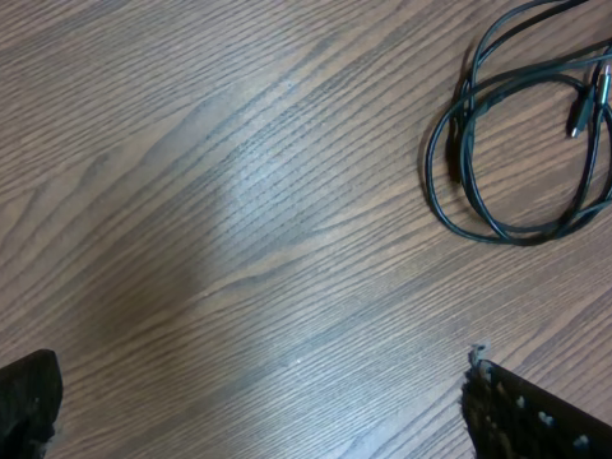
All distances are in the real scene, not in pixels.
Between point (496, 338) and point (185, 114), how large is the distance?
30.1cm

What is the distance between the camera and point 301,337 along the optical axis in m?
0.318

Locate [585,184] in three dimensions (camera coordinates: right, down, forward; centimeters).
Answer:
(22.5, -3.7, 35.4)

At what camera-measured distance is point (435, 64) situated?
1.060 ft

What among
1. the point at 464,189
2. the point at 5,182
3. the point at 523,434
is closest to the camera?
the point at 523,434

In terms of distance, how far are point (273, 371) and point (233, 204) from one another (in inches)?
5.14

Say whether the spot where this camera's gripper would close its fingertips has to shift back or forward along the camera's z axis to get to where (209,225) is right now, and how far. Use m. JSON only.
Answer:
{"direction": "forward", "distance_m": 0.203}

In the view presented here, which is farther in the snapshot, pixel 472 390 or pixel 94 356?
pixel 94 356

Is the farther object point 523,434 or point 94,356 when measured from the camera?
point 94,356

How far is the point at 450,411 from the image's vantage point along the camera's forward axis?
1.141 feet

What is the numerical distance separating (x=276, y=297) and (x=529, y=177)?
22.3cm

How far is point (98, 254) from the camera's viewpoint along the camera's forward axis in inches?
11.13

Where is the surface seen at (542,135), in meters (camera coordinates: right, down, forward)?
(0.187, -0.075, 0.345)

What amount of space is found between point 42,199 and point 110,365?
0.128 m

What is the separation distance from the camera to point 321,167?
1.021 ft

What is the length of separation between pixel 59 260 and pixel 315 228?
0.186 m

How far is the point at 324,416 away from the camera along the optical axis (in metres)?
0.326

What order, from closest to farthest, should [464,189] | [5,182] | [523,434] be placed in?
[523,434] < [5,182] < [464,189]

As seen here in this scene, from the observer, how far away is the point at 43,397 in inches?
3.27

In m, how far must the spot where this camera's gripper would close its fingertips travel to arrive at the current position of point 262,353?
0.227

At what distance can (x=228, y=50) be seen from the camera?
29.1 cm

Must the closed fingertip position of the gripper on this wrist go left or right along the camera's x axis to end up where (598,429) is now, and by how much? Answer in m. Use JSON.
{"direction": "right", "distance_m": 0.055}

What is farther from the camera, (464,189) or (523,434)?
(464,189)

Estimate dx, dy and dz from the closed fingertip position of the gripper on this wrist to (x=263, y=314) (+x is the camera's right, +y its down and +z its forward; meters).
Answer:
(-0.023, 0.030, 0.216)

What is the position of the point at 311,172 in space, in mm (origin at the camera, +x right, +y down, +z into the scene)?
(4, -42, 310)

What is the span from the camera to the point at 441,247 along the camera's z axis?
1.100 feet
